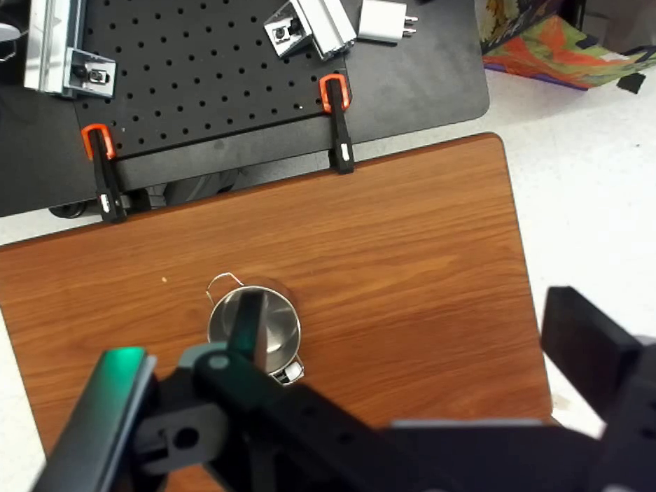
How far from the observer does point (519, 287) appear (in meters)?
0.58

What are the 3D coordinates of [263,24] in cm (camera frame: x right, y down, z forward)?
(-7.1, -24.2, 56.3)

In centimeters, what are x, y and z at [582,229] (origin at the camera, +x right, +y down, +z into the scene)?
(67.7, -4.3, 138.3)

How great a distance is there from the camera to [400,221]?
57.4cm

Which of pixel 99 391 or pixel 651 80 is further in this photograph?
pixel 651 80

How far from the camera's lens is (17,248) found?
0.57 metres

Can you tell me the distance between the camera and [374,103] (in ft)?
1.92

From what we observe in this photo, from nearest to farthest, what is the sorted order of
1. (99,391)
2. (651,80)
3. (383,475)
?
(383,475) → (99,391) → (651,80)

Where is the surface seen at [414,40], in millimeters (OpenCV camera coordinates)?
(97, -231, 580)

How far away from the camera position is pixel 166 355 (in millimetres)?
586

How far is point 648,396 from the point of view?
0.311 feet

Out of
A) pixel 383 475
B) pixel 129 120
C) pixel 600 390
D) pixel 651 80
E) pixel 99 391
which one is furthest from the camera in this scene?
pixel 651 80

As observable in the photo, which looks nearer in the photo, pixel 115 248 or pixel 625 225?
pixel 115 248

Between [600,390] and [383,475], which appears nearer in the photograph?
[383,475]

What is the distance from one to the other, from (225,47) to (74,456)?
1.797ft

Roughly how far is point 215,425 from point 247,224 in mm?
466

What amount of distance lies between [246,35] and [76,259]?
313 millimetres

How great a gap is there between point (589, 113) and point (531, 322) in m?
0.99

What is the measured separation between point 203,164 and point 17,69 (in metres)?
0.22

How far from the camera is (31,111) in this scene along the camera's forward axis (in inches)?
22.22

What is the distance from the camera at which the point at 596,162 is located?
1370mm

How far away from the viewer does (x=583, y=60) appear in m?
1.09

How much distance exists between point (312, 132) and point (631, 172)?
1.14 metres
